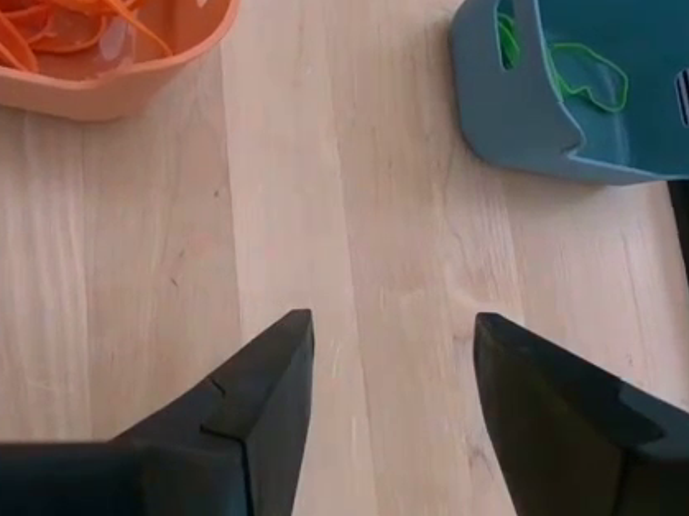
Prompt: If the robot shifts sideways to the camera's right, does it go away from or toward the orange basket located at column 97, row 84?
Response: away from

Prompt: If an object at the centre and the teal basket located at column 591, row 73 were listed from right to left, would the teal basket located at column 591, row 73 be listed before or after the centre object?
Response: before

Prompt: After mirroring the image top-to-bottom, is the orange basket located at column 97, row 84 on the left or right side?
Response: left

